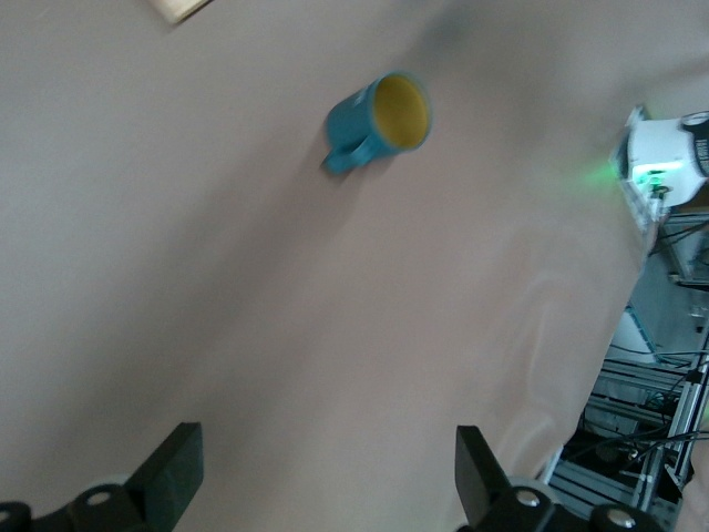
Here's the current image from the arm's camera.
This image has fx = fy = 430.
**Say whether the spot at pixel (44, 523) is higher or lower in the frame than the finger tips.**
lower

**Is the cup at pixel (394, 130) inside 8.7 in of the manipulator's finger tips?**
no

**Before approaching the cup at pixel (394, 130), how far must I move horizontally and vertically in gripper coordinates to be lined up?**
right: 2.0 in, up: 7.5 in

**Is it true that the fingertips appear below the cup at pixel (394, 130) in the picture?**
yes

